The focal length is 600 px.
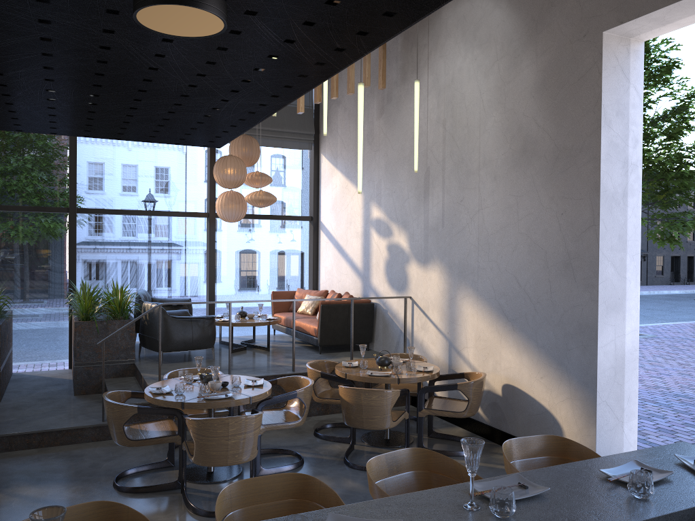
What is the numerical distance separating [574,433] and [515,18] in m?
4.01

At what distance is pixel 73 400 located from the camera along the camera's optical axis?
7.08m

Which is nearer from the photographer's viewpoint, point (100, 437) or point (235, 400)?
point (235, 400)

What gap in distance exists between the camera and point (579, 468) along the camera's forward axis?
2.44 m

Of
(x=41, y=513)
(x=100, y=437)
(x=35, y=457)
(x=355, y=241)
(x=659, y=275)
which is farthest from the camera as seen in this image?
(x=659, y=275)

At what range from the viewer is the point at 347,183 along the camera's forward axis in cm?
953

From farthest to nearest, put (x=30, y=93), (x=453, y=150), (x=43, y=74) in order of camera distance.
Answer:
(x=453, y=150)
(x=30, y=93)
(x=43, y=74)

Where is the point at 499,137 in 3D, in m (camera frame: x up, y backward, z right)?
(1.27, -6.22, 1.57)

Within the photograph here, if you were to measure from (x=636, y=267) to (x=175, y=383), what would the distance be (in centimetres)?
421

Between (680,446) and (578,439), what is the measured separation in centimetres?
267

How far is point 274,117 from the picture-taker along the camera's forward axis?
10221mm

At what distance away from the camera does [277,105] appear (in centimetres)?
139

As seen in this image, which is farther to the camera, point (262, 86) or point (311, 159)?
point (311, 159)

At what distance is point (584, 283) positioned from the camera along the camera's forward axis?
5.20 meters

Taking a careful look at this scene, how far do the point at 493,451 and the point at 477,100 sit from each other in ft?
12.1

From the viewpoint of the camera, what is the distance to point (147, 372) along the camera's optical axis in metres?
7.00

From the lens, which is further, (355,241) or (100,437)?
(355,241)

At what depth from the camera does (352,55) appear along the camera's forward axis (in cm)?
103

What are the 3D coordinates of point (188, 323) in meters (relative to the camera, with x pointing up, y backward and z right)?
(-0.79, -7.59, -2.00)

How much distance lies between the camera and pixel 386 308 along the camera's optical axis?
8370 mm

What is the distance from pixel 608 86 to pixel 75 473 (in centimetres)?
567

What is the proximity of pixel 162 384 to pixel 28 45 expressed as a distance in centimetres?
480

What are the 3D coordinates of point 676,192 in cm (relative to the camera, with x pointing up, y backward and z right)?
(164, -1466, 799)
